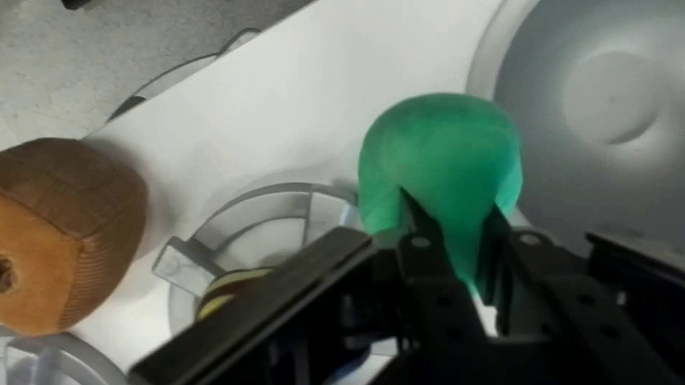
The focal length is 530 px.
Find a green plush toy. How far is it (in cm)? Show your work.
Pixel: (438, 147)
Edges: (359, 152), (514, 209)
Size in the image = √((514 − 359)² + (209 − 152)²) = 165 px
Actual size ≈ 4.9 cm
Depth = focal length × actual size / size in the image = 530 × 4.9 / 165 = 15.7 cm
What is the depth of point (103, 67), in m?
0.836
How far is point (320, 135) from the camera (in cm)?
25.3
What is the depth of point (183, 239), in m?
0.273
